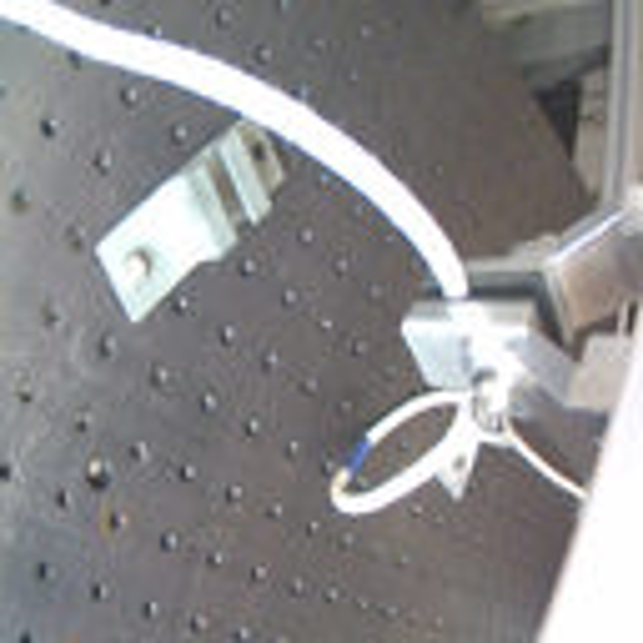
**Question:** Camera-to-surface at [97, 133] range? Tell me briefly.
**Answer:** 19.2 cm from the camera.

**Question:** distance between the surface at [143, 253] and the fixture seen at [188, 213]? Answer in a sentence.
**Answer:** It comes to 2.2 cm.

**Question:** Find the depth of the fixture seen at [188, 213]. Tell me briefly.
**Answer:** 20.2 cm from the camera.

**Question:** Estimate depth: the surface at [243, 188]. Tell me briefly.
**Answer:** Roughly 20.3 cm.

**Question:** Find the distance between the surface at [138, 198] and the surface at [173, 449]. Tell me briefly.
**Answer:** About 8.0 cm, straight-line.

